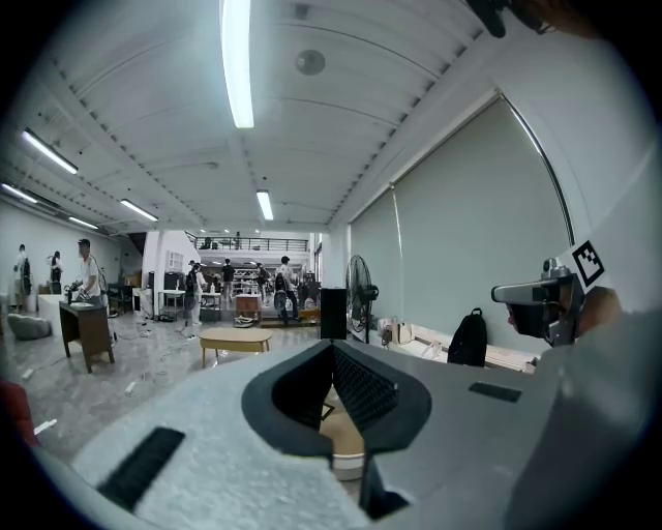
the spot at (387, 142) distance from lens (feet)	5.5
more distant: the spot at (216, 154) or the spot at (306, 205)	spot at (306, 205)
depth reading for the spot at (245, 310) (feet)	12.2
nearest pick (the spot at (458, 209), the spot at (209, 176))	spot at (458, 209)
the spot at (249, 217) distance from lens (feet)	13.1
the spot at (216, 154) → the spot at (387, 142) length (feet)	7.6
